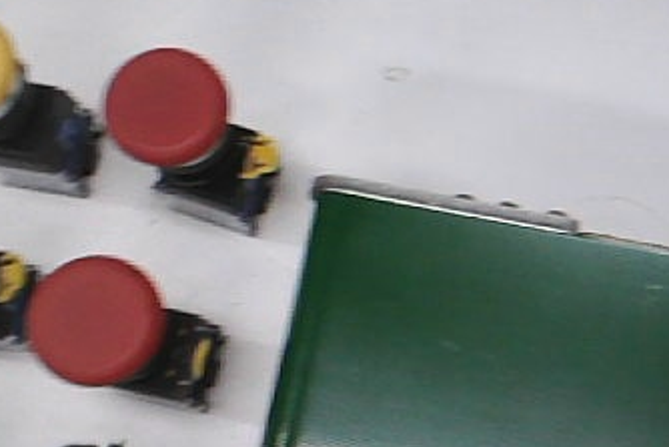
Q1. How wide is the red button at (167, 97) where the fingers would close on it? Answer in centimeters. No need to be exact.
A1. 4

